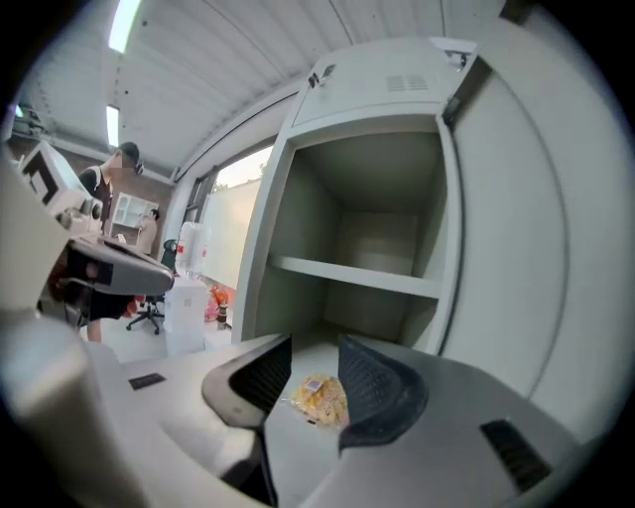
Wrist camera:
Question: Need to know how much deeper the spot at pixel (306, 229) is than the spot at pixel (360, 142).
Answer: about 6.1 in

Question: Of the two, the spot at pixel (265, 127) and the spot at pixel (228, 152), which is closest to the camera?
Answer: the spot at pixel (265, 127)

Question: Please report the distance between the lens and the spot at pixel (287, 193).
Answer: about 11.4 in

